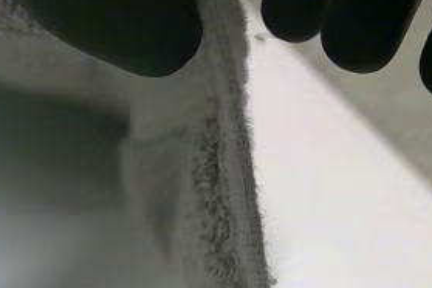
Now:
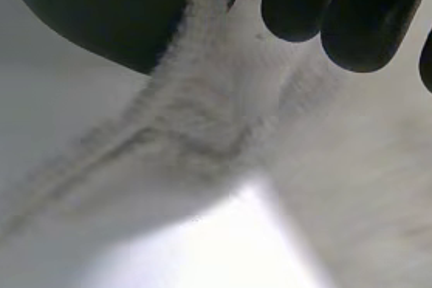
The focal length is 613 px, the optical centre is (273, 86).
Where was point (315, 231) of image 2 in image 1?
[364, 87]
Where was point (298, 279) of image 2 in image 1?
[356, 128]
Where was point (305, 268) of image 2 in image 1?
[362, 120]
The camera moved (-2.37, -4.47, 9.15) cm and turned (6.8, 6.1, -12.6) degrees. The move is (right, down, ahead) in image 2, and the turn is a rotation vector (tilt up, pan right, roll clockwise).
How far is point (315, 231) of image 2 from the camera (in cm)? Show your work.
In image 1: (364, 87)
Lens distortion: small
Corrected for the turn = (364, 87) rotated by (-6.8, -6.1, 12.6) degrees = (289, 172)
Parallax in y = 172 - 231 = -59 px
Pixels from centre = 172 - 86 = 86 px
Depth = (focal length * move down - pixels from centre * move ahead) / parallax = (613 * (-4.47) - 86 * 9.15) / (-59) = (-2740.11 - 786.9) / (-59) = -3527.01 / (-59) = 59.8 cm
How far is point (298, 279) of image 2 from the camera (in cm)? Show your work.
In image 1: (356, 128)
Lens distortion: small
Corrected for the turn = (356, 128) rotated by (-6.8, -6.1, 12.6) degrees = (272, 211)
Parallax in y = 211 - 279 = -68 px
Pixels from centre = 211 - 86 = 125 px
Depth = (focal length * move down - pixels from centre * move ahead) / parallax = (613 * (-4.47) - 125 * 9.15) / (-68) = (-2740.11 - 1143.75) / (-68) = -3883.86 / (-68) = 57.1 cm
